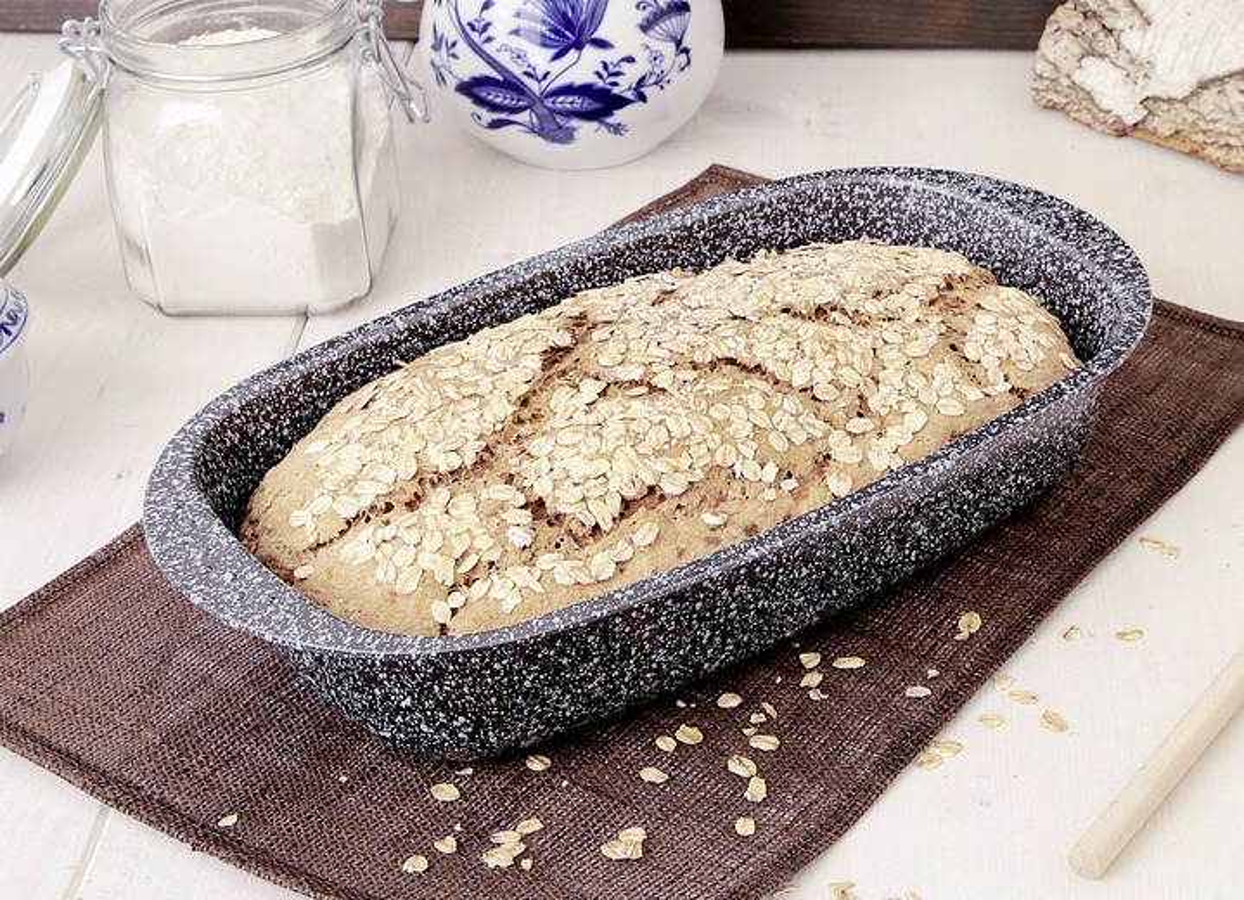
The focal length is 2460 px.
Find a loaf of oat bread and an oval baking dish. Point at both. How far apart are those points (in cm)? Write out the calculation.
Loaf of oat bread: pixel (642, 430), depth ≈ 74.0 cm
Oval baking dish: pixel (698, 591), depth ≈ 69.3 cm
Difference across the image ≈ 4.8 cm
Depth difference = 74.0 - 69.3 = 4.7 cm
Total distance = sqrt(difference across the image^2 + depth difference^2) = sqrt(4.8^2 + 4.7^2) = 6.7 cm
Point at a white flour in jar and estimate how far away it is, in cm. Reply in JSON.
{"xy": [256, 186], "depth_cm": 88.6}
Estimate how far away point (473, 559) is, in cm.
71.1
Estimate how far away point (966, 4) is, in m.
1.143
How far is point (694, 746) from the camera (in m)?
0.730
